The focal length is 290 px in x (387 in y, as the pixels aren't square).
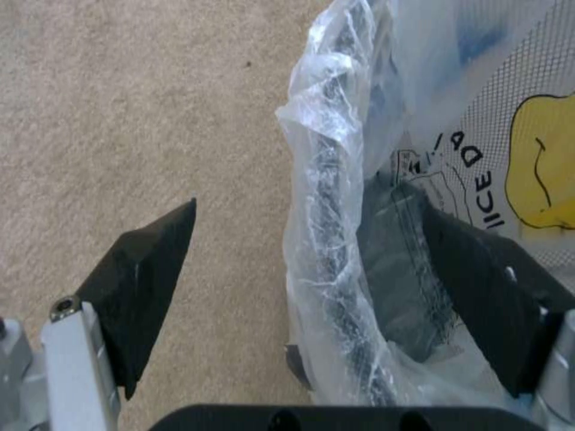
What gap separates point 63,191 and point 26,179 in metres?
0.046

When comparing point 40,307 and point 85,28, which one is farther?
point 85,28

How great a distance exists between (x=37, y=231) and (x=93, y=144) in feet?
0.322

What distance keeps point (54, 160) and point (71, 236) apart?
0.079 meters

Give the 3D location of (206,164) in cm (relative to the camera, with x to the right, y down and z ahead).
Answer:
(-10.1, -5.1, 37.5)

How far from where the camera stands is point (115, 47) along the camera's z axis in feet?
1.291

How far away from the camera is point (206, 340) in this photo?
0.357 metres

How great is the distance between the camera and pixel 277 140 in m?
0.391

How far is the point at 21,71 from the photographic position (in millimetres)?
376

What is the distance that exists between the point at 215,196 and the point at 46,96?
24.0 centimetres

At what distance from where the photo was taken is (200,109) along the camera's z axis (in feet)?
1.271

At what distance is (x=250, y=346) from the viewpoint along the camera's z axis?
0.360 m

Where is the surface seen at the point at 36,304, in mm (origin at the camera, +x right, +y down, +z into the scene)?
(-280, 73, 326)

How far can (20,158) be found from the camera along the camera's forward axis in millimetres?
355

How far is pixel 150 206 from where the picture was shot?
0.358 meters

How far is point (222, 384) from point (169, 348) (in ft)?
0.235

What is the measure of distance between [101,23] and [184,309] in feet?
1.036

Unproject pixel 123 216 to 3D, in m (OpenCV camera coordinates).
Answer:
(-0.196, -0.001, 0.352)

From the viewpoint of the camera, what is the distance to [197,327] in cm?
35.6
